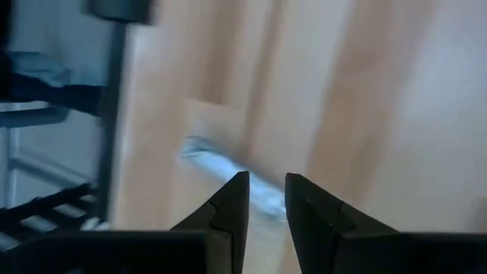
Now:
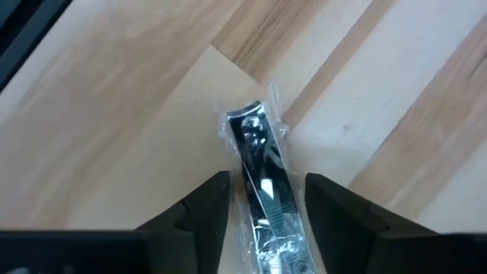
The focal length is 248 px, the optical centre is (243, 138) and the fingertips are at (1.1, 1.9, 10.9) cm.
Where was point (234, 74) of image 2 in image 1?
[210, 108]
